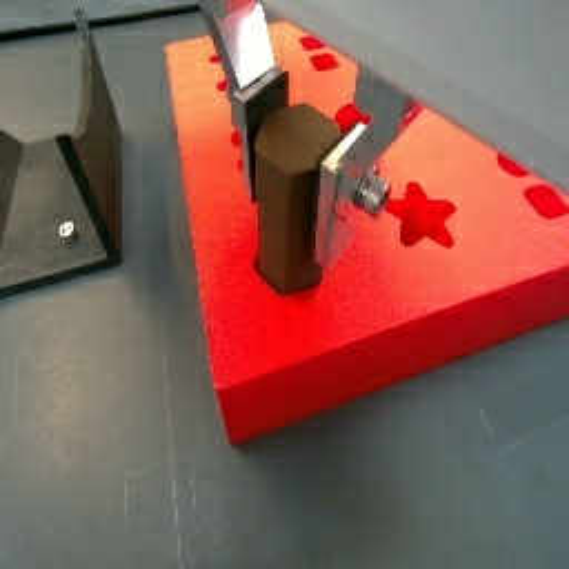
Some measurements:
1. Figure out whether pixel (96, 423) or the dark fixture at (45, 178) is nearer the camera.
Pixel (96, 423).
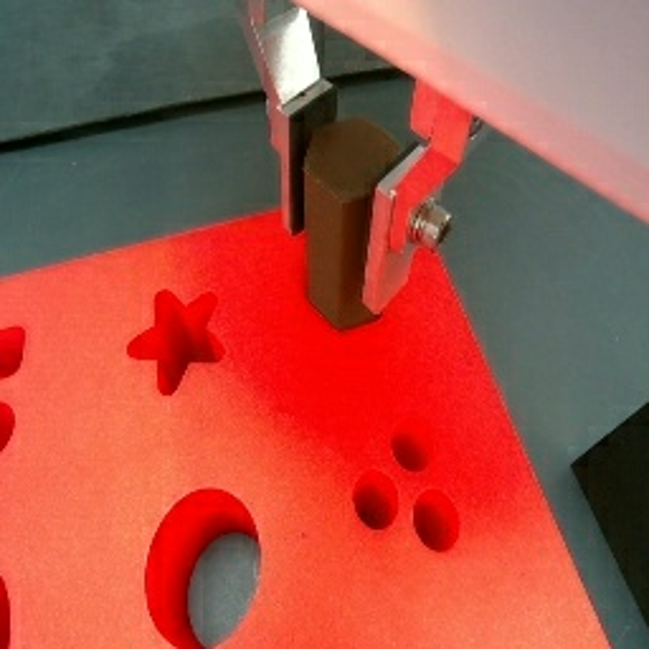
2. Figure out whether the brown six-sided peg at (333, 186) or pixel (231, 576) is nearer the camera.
The brown six-sided peg at (333, 186).
